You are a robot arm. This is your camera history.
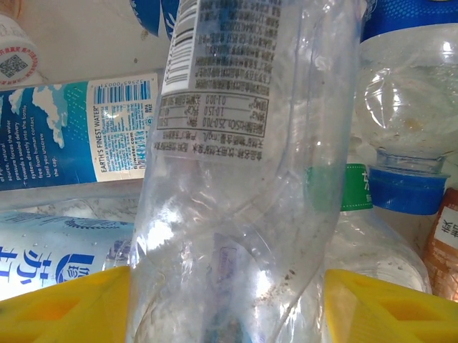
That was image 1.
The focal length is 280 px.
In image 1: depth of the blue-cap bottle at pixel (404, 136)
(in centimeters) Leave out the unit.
11.6

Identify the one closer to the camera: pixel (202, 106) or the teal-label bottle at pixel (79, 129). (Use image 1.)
pixel (202, 106)

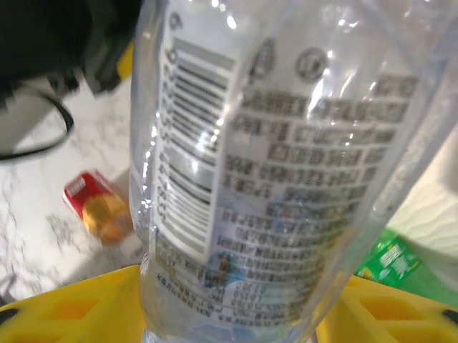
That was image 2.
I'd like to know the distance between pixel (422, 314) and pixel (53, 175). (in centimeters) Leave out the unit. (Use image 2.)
51.3

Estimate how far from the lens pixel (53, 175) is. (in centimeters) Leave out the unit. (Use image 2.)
45.5

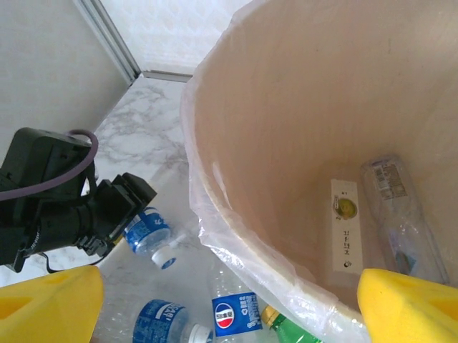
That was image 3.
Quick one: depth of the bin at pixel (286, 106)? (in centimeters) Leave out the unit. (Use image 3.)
28.1

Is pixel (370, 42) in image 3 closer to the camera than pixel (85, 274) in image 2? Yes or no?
Yes

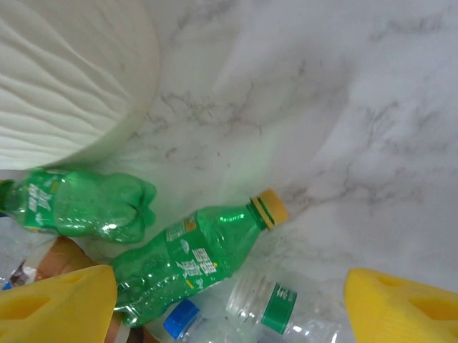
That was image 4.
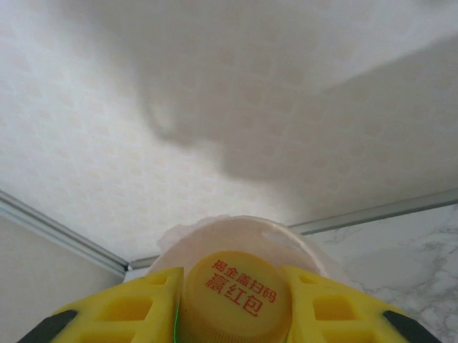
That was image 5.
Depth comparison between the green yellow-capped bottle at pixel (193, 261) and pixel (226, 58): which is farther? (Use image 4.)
pixel (226, 58)

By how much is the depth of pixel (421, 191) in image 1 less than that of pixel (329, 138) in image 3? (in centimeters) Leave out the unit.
23.2

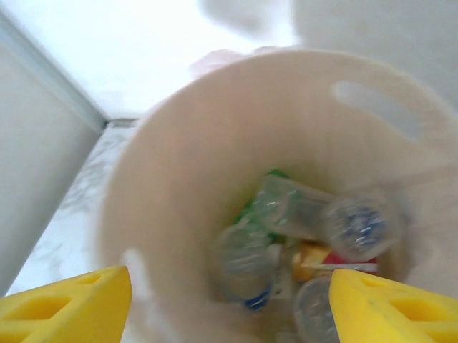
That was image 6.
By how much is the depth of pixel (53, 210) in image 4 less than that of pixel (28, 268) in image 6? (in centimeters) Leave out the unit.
38.3

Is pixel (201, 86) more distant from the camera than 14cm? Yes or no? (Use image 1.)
No

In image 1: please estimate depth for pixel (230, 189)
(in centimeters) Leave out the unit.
8.2

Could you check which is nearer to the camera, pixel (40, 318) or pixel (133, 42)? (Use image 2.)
pixel (40, 318)

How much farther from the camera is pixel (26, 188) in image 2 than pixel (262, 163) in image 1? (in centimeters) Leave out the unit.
36.7

